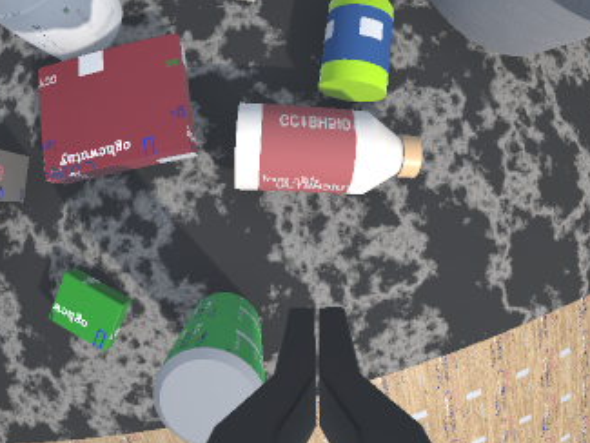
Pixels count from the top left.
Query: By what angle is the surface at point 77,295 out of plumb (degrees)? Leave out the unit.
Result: 89
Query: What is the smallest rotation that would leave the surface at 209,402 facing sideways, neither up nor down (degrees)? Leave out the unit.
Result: 90
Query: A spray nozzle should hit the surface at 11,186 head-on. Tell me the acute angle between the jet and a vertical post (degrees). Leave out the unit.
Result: 90
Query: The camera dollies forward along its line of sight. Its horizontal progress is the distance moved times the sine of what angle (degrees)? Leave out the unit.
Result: 6
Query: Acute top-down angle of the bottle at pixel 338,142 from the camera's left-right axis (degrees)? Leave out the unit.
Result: 2
